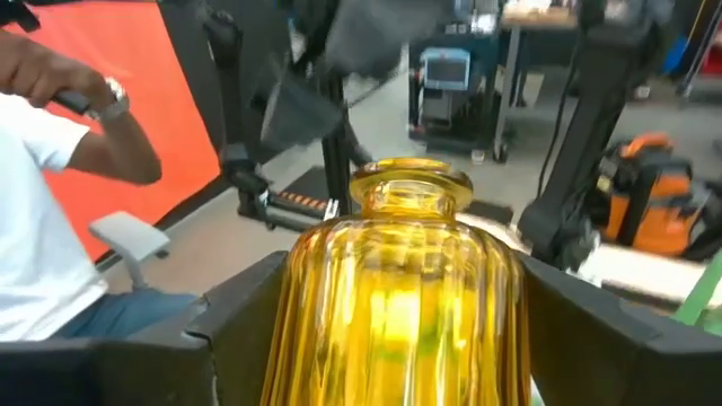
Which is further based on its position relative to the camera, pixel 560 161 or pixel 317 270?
pixel 560 161

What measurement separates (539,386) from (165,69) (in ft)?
7.875

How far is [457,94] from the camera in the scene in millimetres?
2588

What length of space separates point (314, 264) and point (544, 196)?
19.26 inches

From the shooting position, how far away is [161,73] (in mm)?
2019

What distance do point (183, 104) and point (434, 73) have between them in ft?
5.229

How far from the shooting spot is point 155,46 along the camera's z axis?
6.396ft

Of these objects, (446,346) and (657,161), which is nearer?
(446,346)

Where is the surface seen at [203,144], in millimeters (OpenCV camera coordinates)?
(-1036, -389, 2357)

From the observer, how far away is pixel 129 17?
181.2cm

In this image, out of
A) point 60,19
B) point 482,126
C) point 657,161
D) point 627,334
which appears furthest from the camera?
point 482,126

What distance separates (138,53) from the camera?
1.887m

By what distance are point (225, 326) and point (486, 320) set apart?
51 mm

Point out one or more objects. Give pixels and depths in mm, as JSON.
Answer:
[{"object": "ribbed vase", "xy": [395, 298], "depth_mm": 71}]

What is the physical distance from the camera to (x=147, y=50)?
1921 mm

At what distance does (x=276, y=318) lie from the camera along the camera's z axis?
0.082 meters

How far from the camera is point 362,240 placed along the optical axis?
0.080 metres

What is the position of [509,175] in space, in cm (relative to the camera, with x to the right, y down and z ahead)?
(97.4, -19.6, 242.3)
